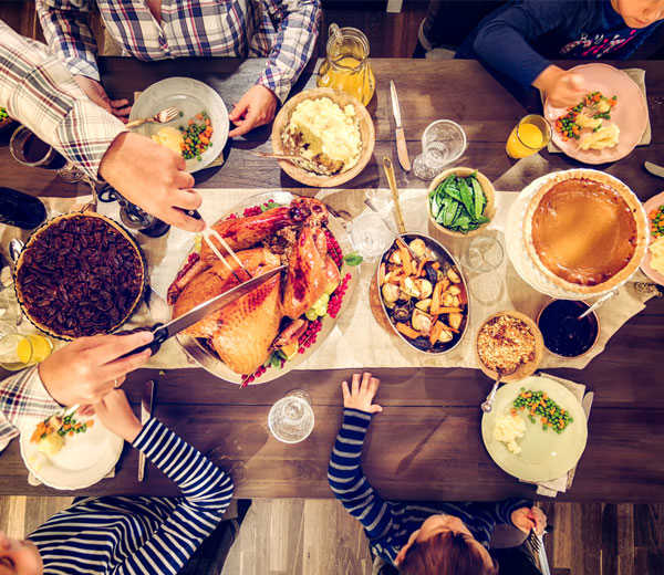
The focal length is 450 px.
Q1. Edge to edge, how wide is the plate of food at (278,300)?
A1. 36.4 cm

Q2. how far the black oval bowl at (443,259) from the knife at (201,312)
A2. 55.2 cm

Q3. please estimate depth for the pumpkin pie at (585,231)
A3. 90.3 cm

